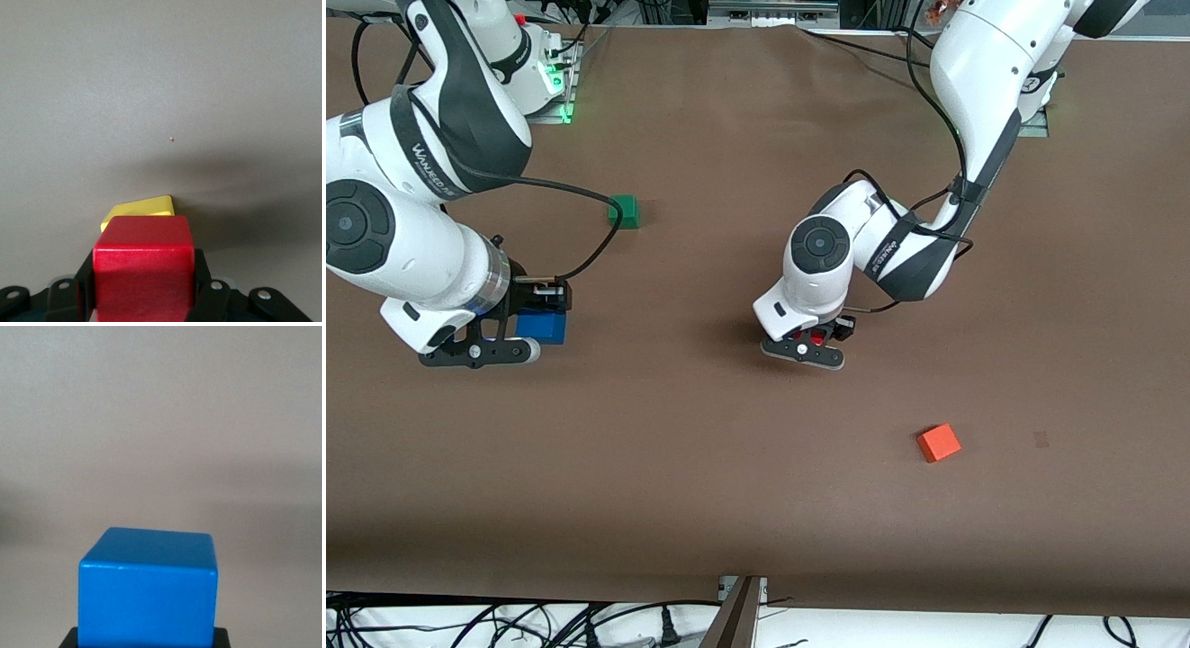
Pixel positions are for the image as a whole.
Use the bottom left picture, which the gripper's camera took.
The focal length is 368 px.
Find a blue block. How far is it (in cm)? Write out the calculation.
Position in the image: (146, 604)
Edge pixels: (78, 604), (214, 614)
Size in the image = sqrt((214 - 78)^2 + (614 - 604)^2) = 136 px
True size ≈ 5.0 cm
Depth = focal length * true size / size in the image = 368 * 5.0 / 136 = 13.5 cm
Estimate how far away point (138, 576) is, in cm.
13.3
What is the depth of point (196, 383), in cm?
40.0
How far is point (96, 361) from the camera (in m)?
0.396
